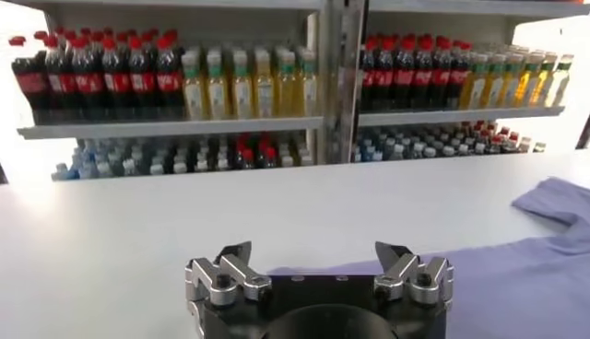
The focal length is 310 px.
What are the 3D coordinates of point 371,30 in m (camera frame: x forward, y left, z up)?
(1.268, -0.323, 0.601)

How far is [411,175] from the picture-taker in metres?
0.471

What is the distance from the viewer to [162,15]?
3.628ft

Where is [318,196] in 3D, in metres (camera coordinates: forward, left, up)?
(0.411, -0.032, -0.030)

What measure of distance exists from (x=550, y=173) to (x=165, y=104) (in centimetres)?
94.8

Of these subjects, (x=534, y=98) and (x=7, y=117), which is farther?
(x=534, y=98)

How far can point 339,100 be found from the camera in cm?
90.3

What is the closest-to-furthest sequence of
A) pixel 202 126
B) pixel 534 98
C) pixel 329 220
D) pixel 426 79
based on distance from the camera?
pixel 329 220
pixel 202 126
pixel 426 79
pixel 534 98

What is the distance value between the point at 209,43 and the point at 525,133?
1.389m

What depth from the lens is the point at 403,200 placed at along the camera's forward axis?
16.04 inches

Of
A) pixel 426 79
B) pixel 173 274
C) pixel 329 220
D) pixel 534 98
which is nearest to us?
pixel 173 274

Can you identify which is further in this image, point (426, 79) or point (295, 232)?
point (426, 79)

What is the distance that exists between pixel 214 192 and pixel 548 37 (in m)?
1.528

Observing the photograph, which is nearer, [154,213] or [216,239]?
[216,239]

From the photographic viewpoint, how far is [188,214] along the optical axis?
0.367 m

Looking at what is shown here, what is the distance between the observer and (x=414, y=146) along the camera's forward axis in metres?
1.148

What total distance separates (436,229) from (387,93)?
30.97 inches

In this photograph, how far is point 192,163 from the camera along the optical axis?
1069 mm

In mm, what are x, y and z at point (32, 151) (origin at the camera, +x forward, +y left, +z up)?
(1082, 942, 82)

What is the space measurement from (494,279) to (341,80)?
2.306 feet

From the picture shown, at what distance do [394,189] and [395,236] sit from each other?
108 millimetres

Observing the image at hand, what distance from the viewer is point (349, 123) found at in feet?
3.028

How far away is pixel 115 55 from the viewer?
2.783 feet
